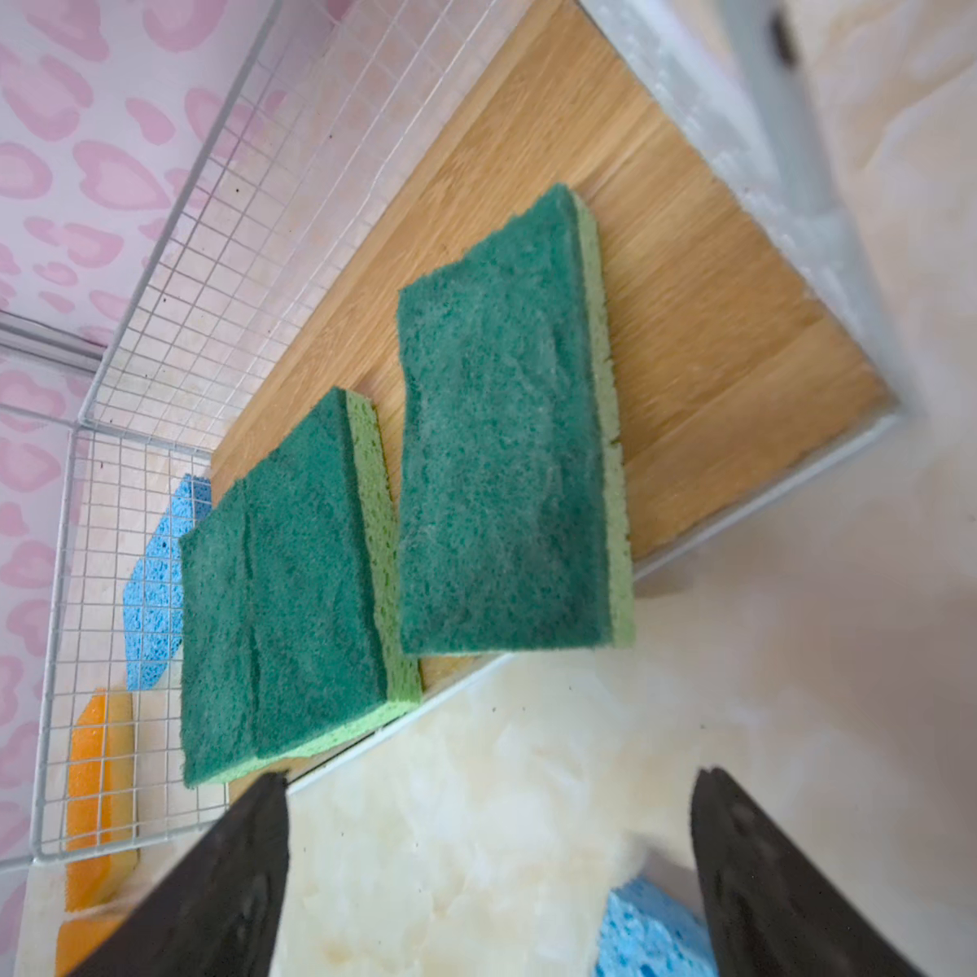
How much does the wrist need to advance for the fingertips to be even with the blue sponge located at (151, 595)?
23 cm
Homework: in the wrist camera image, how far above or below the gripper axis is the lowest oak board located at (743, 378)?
Up: 5 cm
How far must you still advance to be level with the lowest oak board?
6 cm
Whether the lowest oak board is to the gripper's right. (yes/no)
Yes
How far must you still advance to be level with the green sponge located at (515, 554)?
5 cm
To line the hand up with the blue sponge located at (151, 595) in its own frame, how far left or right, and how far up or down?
Left: 22 cm, down: 13 cm
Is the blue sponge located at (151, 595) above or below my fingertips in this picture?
Above
